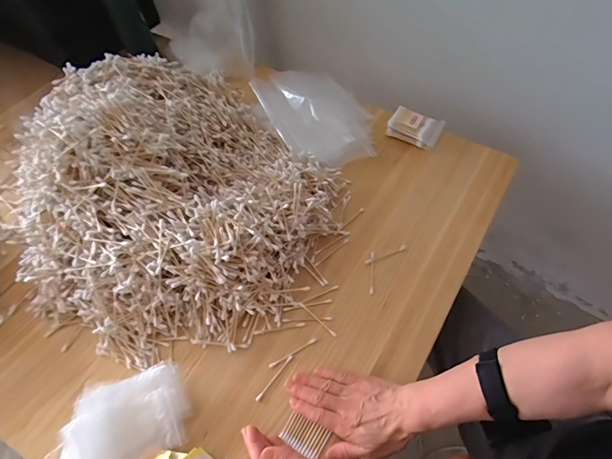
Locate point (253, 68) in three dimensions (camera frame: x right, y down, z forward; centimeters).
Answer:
(-9.5, -30.6, 76.2)

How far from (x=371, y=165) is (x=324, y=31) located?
33.3cm

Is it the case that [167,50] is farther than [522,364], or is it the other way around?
[167,50]

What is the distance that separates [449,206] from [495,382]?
0.296 m

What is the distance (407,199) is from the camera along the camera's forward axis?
0.586 m

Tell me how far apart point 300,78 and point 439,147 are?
27.4cm

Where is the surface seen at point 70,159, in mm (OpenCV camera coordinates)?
(-309, -90, 546)

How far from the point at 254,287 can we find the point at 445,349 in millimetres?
282

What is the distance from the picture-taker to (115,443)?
427mm

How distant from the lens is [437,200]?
57.4cm

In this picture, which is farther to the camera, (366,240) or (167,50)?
(167,50)

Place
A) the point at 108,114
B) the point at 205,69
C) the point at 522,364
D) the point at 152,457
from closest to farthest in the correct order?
the point at 522,364 → the point at 152,457 → the point at 108,114 → the point at 205,69

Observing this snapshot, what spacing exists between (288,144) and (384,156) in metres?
0.160

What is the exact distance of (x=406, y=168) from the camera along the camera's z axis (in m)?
0.617

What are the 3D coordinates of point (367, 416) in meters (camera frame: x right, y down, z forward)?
(0.071, 0.214, 0.408)

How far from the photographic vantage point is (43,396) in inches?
19.88

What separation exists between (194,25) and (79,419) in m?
0.686

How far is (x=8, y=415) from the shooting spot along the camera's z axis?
1.599 feet

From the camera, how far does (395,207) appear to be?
585mm

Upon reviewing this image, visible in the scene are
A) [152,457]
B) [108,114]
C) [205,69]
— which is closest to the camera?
[152,457]

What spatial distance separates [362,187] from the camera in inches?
23.98

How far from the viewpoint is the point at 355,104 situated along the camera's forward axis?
68.2 centimetres
